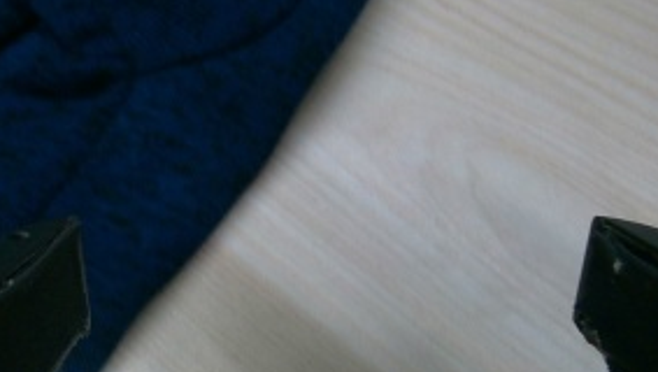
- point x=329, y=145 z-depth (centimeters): 16
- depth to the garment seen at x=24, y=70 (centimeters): 15
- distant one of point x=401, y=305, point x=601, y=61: point x=601, y=61
